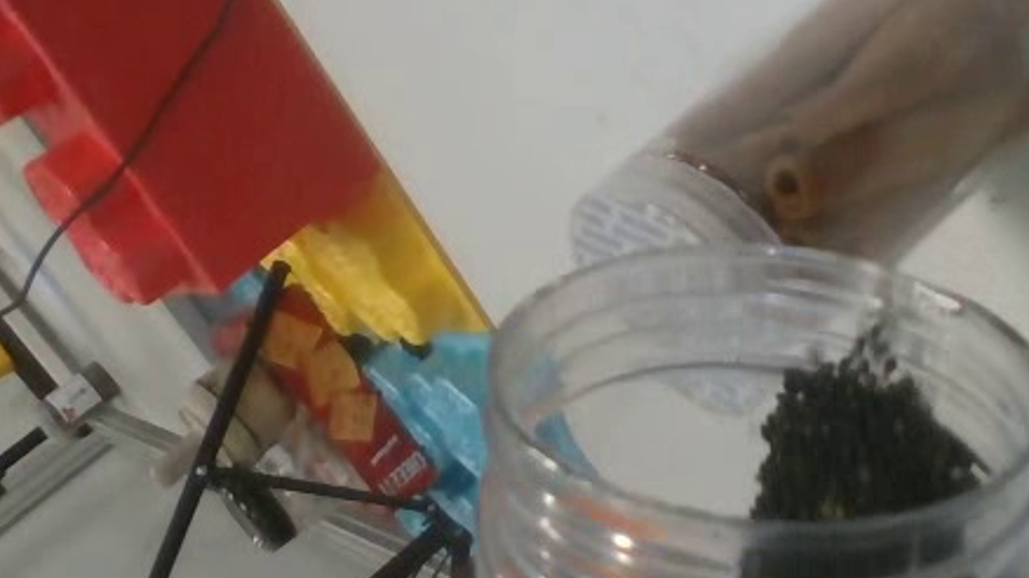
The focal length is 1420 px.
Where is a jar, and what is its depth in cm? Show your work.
Pixel: (846, 139)
Opposite edges: (761, 61), (909, 243)
Size in the image = sqrt((909 - 761)**2 + (243 - 61)**2) = 235 px
True size ~ 5.7 cm
Distance from the camera = focal length * true size / size in the image = 1420 * 5.7 / 235 = 34.4 cm
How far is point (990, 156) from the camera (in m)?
0.353
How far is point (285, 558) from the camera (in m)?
1.801
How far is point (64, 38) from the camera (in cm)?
87.6
